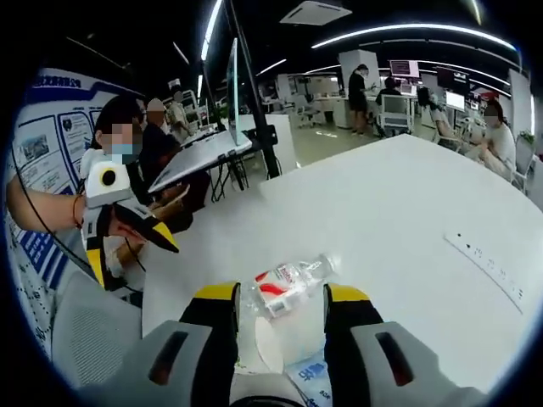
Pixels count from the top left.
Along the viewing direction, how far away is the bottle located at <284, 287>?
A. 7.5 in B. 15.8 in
A. 7.5 in
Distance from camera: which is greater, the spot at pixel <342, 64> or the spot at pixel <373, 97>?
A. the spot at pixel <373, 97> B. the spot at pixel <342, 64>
B. the spot at pixel <342, 64>
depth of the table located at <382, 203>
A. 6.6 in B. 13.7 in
B. 13.7 in
